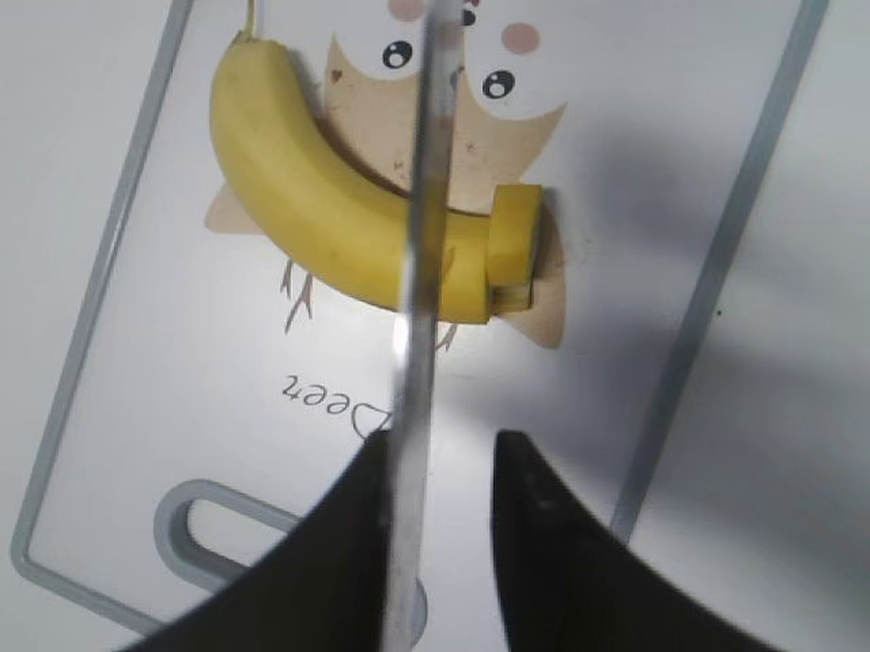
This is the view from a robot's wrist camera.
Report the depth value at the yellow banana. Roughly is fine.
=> about 21 cm
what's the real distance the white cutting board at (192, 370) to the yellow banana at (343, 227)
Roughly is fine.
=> about 9 cm
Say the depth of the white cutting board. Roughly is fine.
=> about 25 cm
